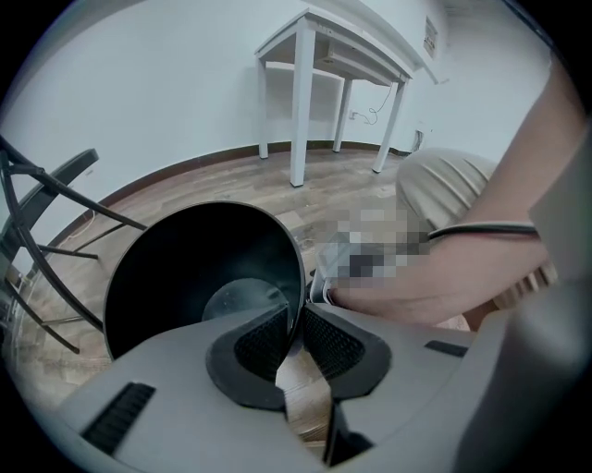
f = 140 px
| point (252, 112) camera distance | 78.2 centimetres |
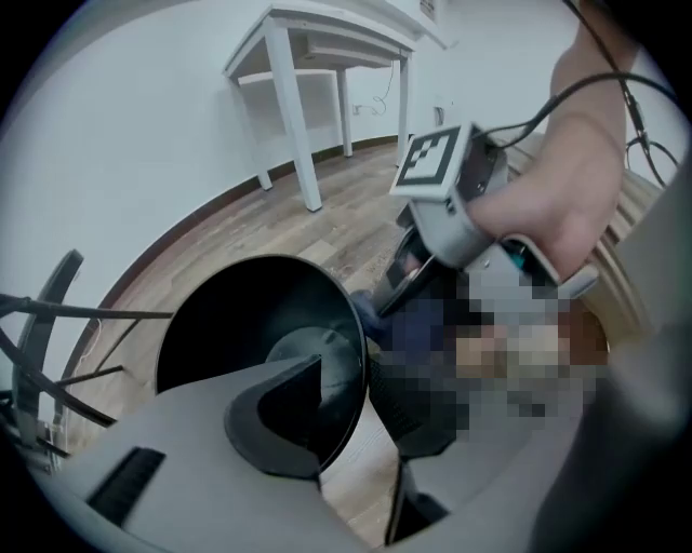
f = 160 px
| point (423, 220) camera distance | 9.8 centimetres |
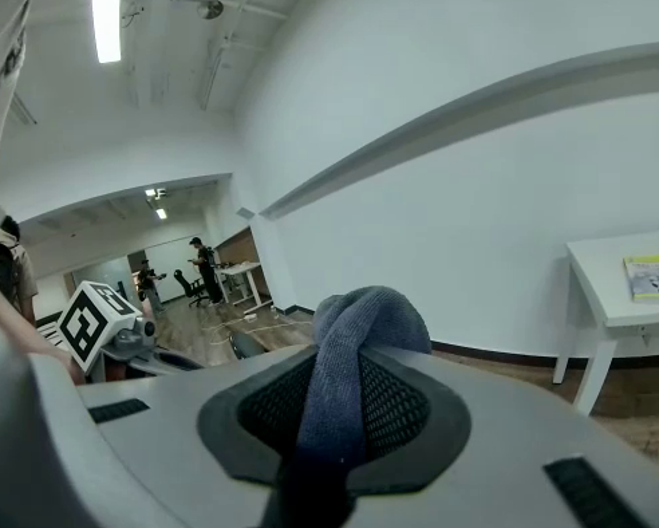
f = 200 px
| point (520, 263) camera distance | 77.6 centimetres |
